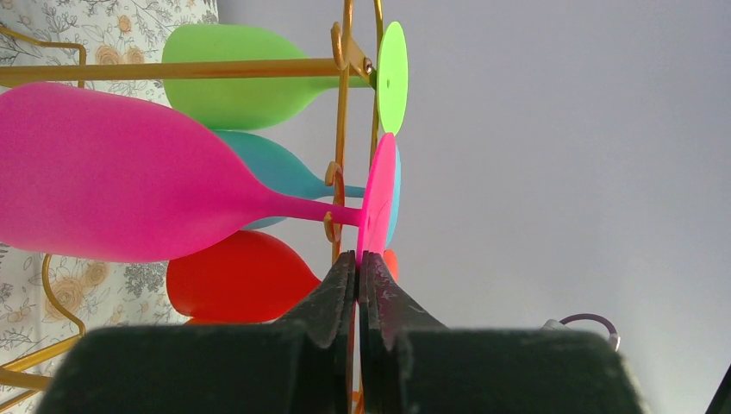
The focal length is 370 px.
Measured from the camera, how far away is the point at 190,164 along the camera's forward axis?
142 millimetres

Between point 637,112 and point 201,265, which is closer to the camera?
point 201,265

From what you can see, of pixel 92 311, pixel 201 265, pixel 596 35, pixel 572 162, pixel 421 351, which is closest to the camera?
pixel 421 351

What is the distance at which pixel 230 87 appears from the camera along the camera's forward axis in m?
0.258

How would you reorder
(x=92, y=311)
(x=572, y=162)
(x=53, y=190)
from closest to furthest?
(x=53, y=190)
(x=92, y=311)
(x=572, y=162)

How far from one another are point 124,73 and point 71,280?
275mm

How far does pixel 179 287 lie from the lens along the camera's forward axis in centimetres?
28.9

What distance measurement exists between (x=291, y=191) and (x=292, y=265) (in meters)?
0.063

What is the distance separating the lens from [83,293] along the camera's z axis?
0.408 m

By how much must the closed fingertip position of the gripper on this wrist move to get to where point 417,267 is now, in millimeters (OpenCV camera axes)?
(103, 95, 595)

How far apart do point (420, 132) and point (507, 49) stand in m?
0.188

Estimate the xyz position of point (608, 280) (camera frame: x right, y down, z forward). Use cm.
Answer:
(44.9, 13.0, 68.4)

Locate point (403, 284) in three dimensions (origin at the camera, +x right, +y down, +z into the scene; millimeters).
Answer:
(75, 151, 764)

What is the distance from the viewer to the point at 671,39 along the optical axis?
21.58 inches

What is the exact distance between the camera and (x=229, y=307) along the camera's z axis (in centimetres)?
29.4

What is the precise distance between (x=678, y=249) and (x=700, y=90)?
267mm

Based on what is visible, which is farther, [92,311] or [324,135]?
[324,135]

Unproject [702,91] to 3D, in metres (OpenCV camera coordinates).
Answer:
(0.514, -0.182, 0.562)

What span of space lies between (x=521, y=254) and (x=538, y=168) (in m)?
0.164

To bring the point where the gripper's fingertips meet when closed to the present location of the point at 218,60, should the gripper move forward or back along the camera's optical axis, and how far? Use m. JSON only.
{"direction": "forward", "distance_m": 0.104}

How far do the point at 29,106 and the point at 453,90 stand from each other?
577 millimetres

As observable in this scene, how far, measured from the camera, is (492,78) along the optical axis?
605mm

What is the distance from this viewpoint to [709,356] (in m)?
0.698

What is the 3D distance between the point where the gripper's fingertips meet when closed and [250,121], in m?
0.177

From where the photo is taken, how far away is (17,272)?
34.2cm

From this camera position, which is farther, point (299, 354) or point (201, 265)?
point (201, 265)

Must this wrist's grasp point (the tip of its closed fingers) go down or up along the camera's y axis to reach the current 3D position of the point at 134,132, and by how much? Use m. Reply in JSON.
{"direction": "up", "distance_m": 0.049}
